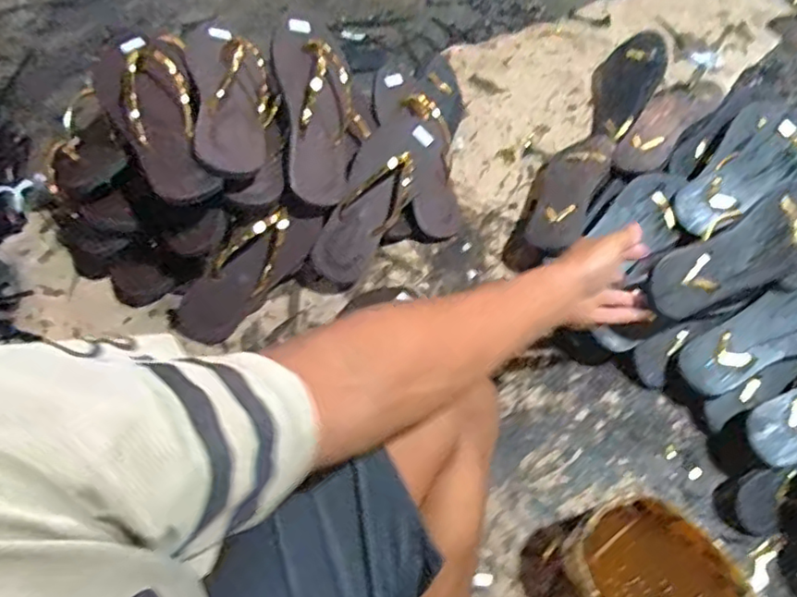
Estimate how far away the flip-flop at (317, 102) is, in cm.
70.7
